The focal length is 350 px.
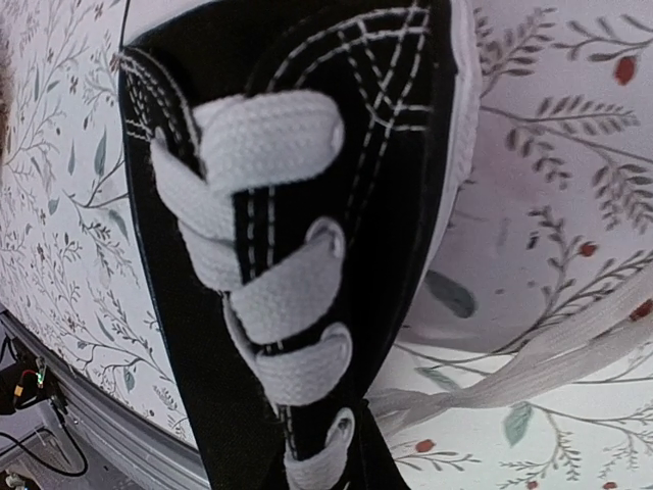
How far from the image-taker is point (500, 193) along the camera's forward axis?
3.96 inches

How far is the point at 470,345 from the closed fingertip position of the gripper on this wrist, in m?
0.058

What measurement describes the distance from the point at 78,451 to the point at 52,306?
384 mm

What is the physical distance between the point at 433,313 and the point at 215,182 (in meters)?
0.097

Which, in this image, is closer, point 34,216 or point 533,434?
point 533,434

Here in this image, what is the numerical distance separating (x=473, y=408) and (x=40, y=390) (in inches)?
22.14

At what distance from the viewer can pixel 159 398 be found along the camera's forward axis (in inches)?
8.67

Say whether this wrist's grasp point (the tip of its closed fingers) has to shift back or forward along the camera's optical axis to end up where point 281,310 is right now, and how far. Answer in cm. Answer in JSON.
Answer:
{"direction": "back", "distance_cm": 4.1}

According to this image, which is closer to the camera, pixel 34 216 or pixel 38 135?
pixel 38 135

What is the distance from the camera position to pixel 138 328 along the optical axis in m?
0.204

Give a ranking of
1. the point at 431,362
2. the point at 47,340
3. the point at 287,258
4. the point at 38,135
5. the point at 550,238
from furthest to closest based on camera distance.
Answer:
the point at 47,340, the point at 38,135, the point at 431,362, the point at 550,238, the point at 287,258

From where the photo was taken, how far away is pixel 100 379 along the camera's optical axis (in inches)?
10.46

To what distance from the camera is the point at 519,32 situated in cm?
8.4

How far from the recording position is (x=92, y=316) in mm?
234

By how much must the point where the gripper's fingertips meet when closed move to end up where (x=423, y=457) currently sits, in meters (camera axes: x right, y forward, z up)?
(0.044, 0.045, -0.049)

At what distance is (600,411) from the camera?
0.326ft

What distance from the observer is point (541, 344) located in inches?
4.13

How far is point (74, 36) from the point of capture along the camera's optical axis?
0.554 ft

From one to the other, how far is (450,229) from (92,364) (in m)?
0.329

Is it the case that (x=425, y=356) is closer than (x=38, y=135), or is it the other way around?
(x=425, y=356)

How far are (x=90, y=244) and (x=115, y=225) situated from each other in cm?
4.5

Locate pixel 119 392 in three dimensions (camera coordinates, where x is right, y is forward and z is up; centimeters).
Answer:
(-18.5, 25.2, -13.3)

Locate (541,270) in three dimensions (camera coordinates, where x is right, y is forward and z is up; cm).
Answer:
(7.1, 10.0, -0.9)

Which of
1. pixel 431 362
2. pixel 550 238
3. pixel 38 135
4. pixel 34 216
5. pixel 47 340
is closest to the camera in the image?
pixel 550 238

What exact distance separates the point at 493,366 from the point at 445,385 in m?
0.021

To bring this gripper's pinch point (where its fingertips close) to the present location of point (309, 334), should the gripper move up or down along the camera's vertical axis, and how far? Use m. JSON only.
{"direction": "up", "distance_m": 0.037}

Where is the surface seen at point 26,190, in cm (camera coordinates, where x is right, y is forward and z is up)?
(-29.7, 25.0, 5.2)
